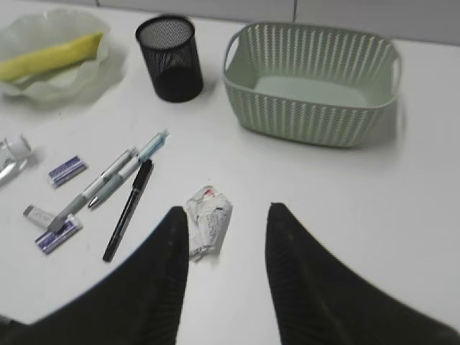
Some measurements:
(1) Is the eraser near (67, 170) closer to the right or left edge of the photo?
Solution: Left.
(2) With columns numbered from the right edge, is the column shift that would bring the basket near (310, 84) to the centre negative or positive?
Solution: Positive.
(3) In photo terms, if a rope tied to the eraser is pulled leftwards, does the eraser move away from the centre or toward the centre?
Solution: Away from the centre.
